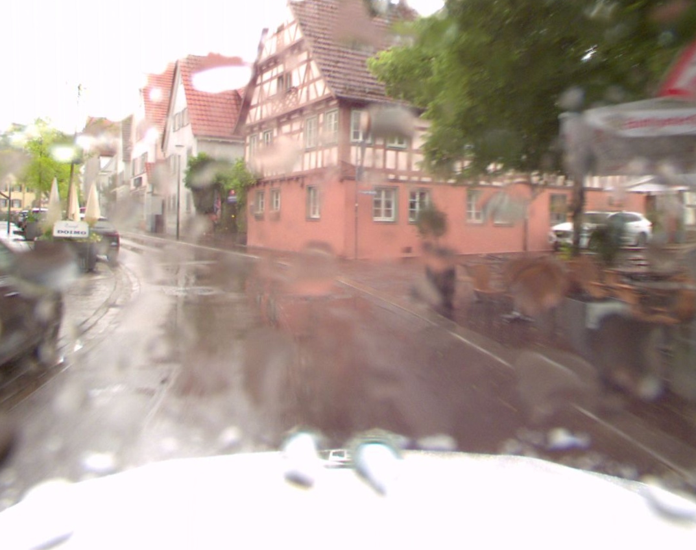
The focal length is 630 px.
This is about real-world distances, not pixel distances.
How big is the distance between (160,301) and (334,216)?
37.2ft

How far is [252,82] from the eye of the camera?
2696 centimetres

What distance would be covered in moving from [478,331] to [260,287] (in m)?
20.8

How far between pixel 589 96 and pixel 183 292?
936cm

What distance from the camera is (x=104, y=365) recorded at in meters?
6.62

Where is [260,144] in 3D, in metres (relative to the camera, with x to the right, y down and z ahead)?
(-3.87, -5.71, 27.05)

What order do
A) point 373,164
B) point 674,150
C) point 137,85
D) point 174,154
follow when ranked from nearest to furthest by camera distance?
1. point 674,150
2. point 373,164
3. point 174,154
4. point 137,85

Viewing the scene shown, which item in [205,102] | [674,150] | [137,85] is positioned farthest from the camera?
[137,85]

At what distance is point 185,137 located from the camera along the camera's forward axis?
37.3 meters

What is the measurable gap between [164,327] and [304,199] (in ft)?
51.1

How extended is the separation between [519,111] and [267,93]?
16630 mm

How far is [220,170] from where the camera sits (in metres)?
33.0

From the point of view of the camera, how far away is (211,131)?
116 ft

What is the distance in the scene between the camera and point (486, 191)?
80.1 feet

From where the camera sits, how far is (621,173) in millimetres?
9667

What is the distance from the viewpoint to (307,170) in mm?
23300

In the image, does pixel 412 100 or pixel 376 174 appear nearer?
pixel 412 100

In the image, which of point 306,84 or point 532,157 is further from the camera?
point 306,84

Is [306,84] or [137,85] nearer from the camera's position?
[306,84]

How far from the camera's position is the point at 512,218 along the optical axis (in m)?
25.3

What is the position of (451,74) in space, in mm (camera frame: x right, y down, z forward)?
(1718, -3345, 10337)

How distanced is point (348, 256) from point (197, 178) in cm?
1451

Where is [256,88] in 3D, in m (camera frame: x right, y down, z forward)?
(-4.08, -8.15, 26.94)
